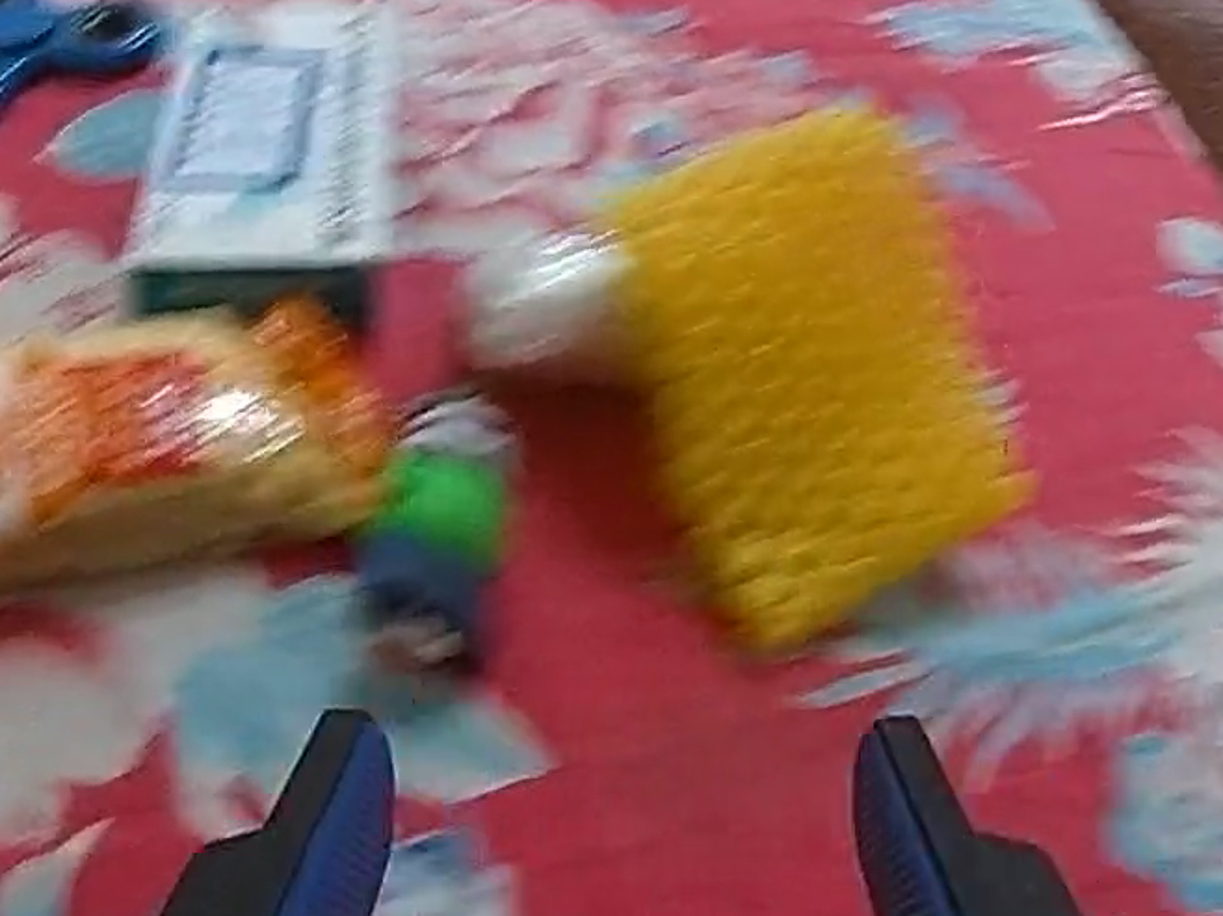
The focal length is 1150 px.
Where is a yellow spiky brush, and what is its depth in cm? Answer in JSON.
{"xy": [820, 353], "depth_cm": 19.0}
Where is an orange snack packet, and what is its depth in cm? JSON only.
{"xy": [95, 474], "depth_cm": 16.9}
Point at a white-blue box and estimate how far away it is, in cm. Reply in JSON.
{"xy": [281, 149], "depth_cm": 22.0}
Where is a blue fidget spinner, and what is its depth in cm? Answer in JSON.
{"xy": [21, 56], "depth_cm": 24.7}
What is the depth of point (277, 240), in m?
0.21
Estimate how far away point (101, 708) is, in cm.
16.7
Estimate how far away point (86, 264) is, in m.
0.22
